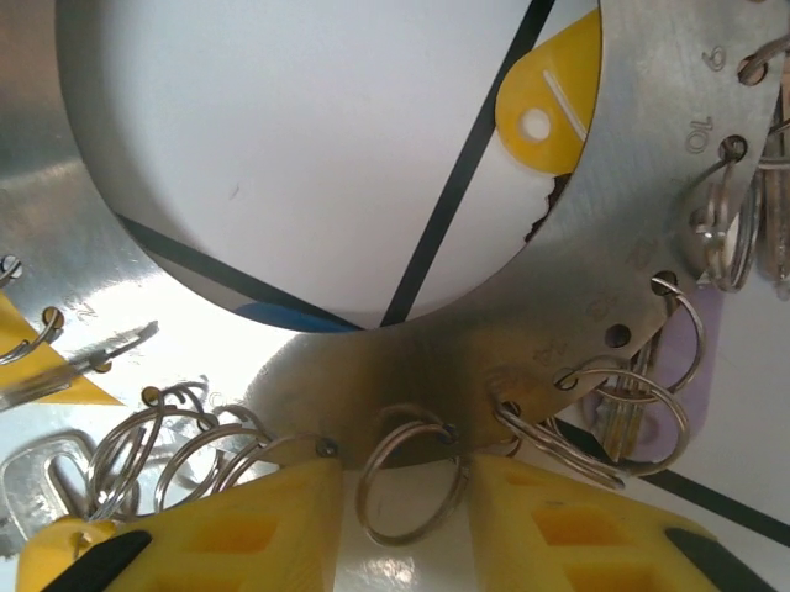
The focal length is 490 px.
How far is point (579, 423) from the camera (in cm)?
9.1
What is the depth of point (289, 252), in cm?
9.1
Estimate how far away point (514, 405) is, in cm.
8.7
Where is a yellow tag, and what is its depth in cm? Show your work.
Pixel: (547, 95)
Edges: (531, 168), (560, 32)
Apparent span = √((560 − 531)² + (168 − 32)²) = 139 px
True span ≈ 2.4 cm
Depth = focal length × true span / apparent span = 490 × 2.4 / 139 = 8.5 cm
